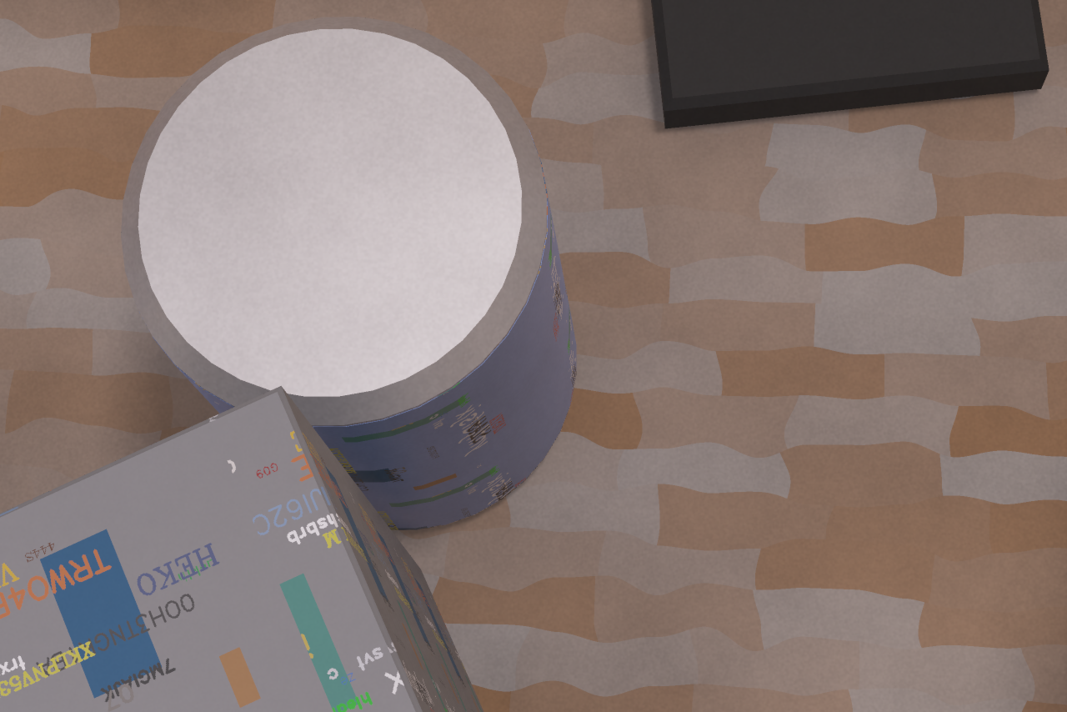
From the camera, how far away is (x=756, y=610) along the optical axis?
0.460m

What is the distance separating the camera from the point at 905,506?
463mm

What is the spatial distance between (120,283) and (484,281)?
0.147m

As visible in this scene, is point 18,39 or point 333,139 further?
point 18,39

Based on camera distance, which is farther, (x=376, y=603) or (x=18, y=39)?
(x=18, y=39)

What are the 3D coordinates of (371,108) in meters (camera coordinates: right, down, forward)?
(-0.028, -0.043, 0.376)

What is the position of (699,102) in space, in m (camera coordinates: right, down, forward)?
(0.036, -0.055, 0.474)

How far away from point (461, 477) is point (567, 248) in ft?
0.248

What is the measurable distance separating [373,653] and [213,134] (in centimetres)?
11.8

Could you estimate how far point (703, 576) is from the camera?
0.463m

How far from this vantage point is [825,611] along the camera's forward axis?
1.506 feet

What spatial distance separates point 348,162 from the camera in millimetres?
374

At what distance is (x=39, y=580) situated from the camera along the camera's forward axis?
30.1cm

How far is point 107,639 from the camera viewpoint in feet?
0.978

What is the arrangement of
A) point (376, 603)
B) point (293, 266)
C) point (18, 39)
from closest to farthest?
1. point (376, 603)
2. point (293, 266)
3. point (18, 39)

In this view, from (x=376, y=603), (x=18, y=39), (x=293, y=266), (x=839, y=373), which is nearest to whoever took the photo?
(x=376, y=603)

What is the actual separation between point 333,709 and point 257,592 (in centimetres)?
1.9

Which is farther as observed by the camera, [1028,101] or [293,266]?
[1028,101]

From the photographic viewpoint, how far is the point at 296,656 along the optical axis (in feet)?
0.971

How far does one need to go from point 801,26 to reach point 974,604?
130 millimetres

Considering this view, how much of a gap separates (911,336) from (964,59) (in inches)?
2.39

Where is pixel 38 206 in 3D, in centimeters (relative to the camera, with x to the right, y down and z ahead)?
(-11.2, -3.4, 49.4)

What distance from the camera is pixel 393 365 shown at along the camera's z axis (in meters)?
0.364
